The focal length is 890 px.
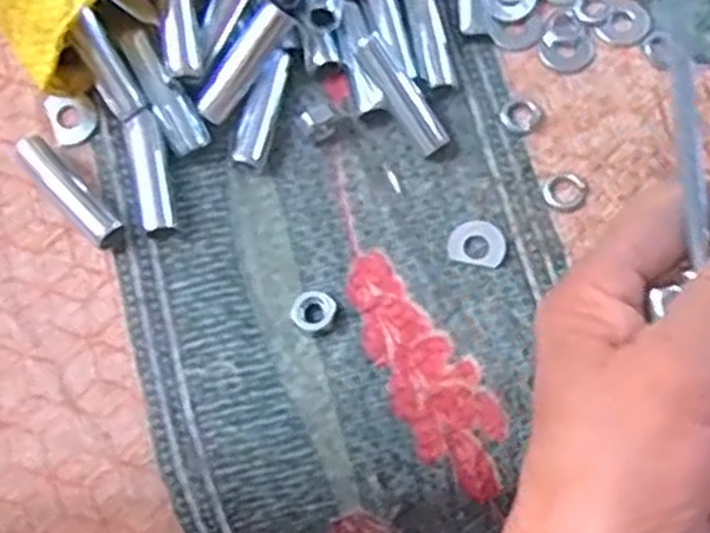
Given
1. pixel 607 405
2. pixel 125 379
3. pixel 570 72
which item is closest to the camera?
pixel 607 405

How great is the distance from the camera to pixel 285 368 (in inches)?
10.95

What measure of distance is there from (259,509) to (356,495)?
31mm

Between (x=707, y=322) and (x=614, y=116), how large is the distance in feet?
0.348

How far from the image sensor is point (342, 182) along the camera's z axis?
0.976 feet

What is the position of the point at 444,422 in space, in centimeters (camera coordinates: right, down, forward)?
(2.8, 4.9, 27.9)

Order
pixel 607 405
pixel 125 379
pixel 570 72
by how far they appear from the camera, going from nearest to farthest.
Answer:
pixel 607 405
pixel 125 379
pixel 570 72

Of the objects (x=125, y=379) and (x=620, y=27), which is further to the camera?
(x=620, y=27)

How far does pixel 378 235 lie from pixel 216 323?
0.194 feet

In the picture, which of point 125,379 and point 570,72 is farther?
point 570,72

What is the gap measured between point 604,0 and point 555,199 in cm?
7.8

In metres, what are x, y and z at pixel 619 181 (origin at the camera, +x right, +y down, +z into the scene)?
(0.088, -0.028, 0.296)

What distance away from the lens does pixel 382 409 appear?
0.277 m

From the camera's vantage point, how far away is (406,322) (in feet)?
0.929

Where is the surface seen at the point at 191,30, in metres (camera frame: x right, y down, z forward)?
(-0.052, -0.075, 0.286)

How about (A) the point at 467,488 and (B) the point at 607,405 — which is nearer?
(B) the point at 607,405

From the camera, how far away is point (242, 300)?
11.23 inches

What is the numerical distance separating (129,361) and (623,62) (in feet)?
0.635

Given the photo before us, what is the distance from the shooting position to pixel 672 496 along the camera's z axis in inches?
8.00

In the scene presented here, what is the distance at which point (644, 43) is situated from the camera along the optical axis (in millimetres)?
311

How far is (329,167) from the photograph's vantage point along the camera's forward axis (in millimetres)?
300

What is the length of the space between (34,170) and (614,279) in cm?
18.1

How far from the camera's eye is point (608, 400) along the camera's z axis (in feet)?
0.701
